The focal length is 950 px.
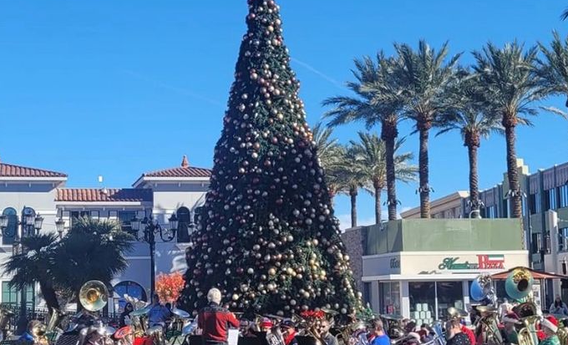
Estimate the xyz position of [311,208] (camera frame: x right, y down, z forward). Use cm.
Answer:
(73, 93, 2479)

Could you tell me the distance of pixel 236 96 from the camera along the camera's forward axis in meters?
25.6

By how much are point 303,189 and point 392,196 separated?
24182mm

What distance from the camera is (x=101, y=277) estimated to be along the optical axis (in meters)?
39.8

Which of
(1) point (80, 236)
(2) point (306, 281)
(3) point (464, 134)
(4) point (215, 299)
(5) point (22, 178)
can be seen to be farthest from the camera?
(5) point (22, 178)

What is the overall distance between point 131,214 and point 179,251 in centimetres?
450

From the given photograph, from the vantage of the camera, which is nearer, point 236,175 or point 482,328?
point 482,328

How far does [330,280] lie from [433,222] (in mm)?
15562

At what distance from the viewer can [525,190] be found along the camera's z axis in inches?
2998

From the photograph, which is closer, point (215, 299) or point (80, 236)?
point (215, 299)

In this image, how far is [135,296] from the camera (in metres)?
47.1

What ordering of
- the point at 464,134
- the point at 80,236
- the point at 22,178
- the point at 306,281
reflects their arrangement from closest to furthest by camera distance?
1. the point at 306,281
2. the point at 80,236
3. the point at 464,134
4. the point at 22,178

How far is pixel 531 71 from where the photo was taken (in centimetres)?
4273

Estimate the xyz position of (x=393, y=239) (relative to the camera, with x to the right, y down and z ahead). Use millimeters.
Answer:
(4516, 2767, 39524)

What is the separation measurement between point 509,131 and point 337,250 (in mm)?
21773

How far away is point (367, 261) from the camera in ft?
140

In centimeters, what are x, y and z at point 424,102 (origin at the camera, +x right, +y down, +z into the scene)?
(659, -328, 4465)

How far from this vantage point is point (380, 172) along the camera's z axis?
2410 inches

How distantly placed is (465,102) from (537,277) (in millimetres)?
17958

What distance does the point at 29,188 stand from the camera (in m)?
62.3

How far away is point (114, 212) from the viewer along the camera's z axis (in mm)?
66328

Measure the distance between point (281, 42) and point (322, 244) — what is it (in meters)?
5.68
